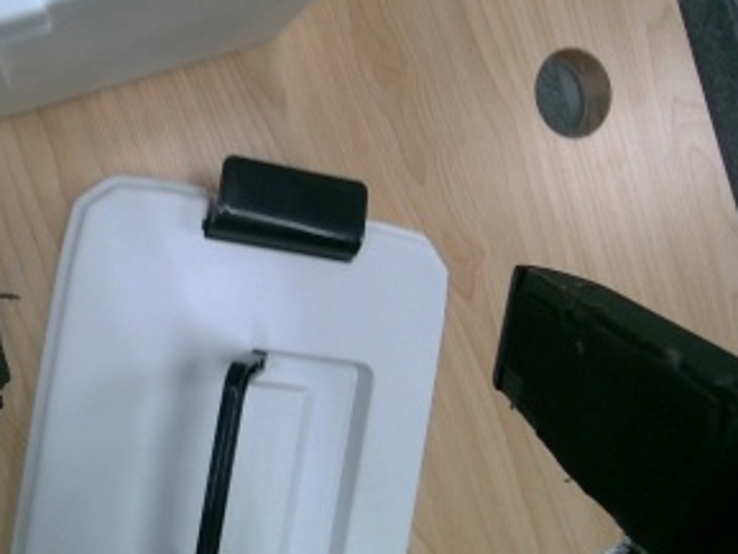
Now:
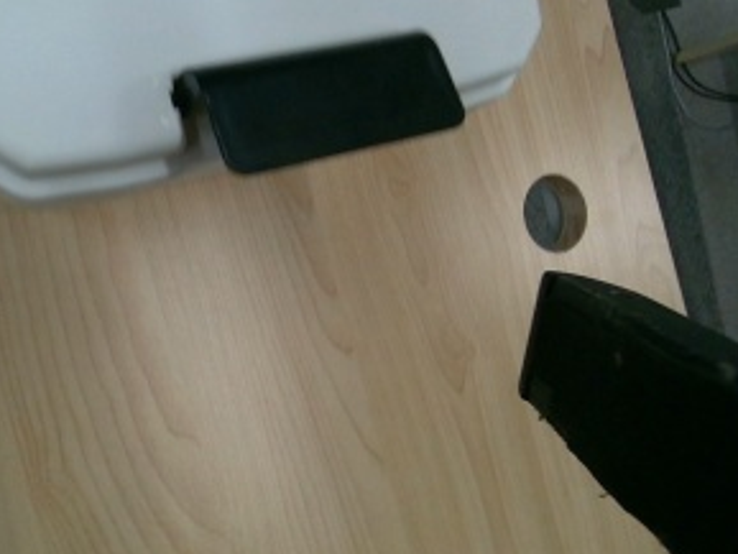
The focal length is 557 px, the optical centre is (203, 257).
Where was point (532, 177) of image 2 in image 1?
[544, 53]
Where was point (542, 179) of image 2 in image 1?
[556, 55]
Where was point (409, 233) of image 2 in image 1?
[401, 126]
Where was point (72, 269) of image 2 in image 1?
[19, 188]
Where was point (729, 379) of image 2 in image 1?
on the gripper
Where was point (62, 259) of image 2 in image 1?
[7, 177]
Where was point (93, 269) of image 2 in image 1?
[42, 186]
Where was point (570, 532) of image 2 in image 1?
hidden
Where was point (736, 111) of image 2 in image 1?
out of view
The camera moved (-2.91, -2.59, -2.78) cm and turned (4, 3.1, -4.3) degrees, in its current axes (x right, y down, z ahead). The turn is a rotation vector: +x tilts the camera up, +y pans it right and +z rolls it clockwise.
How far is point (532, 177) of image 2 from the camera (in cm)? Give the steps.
In image 1: (544, 53)
Lens distortion: small
With the camera's turn undone = (544, 53) rotated by (-4, -3.1, 4.3) degrees = (509, 125)
Shift in y = 125 − 177 = -52 px
Pixels from centre = 125 − 257 = -132 px
Depth = (focal length × move down − pixels from centre × move ahead) ÷ shift = (557 × (-2.59) − (-132) × (-2.78)) ÷ (-52) = (-1442.63 − 366.96) ÷ (-52) = -1809.59 ÷ (-52) = 34.8 cm
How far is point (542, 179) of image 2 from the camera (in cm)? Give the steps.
In image 1: (556, 55)
Lens distortion: small
With the camera's turn undone = (556, 55) rotated by (-4, -3.1, 4.3) degrees = (520, 128)
Shift in y = 128 − 179 = -51 px
Pixels from centre = 128 − 257 = -129 px
Depth = (focal length × move down − pixels from centre × move ahead) ÷ shift = (557 × (-2.59) − (-129) × (-2.78)) ÷ (-51) = (-1442.63 − 358.62) ÷ (-51) = -1801.25 ÷ (-51) = 35.3 cm
